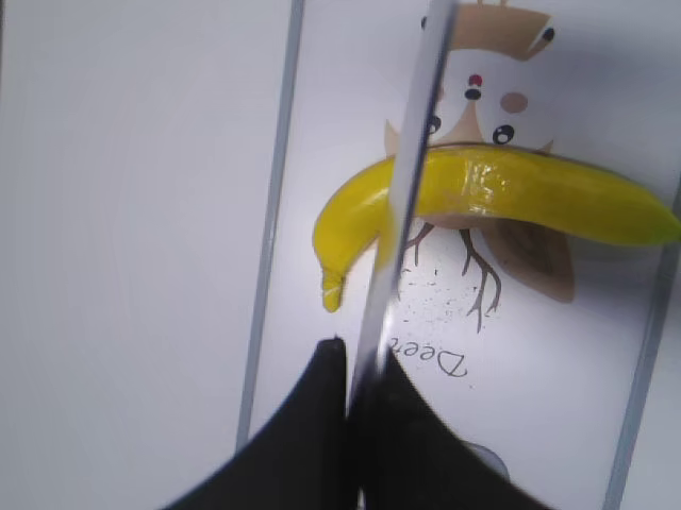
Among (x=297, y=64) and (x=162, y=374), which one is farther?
(x=162, y=374)

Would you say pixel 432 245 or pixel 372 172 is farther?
pixel 432 245

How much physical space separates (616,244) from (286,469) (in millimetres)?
250

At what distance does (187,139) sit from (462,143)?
0.562 feet

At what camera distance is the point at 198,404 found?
0.358m

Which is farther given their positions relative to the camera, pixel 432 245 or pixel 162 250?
pixel 162 250

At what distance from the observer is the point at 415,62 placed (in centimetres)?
28.4

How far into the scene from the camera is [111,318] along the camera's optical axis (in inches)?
14.54

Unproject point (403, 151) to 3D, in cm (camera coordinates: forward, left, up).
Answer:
(29.1, -3.4, 4.9)

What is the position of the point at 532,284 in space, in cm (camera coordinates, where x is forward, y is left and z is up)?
(28.2, -10.2, -2.4)

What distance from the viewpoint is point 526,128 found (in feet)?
0.900

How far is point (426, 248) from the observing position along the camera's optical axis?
29.5cm

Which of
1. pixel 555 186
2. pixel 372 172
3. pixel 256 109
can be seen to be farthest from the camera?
pixel 256 109

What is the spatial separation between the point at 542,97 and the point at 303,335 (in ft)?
0.627

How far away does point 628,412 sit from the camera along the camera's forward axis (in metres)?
0.278

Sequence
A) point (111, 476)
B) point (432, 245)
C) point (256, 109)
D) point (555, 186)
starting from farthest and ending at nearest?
point (111, 476)
point (256, 109)
point (432, 245)
point (555, 186)

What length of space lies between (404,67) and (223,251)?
0.520ft

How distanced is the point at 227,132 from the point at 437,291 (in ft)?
0.528

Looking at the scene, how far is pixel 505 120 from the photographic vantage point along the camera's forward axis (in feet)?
0.907

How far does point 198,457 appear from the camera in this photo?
363mm

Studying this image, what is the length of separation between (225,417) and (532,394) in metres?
0.197

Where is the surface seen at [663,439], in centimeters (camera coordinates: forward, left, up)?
(27.9, -17.0, -10.6)

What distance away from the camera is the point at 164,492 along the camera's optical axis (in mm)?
375
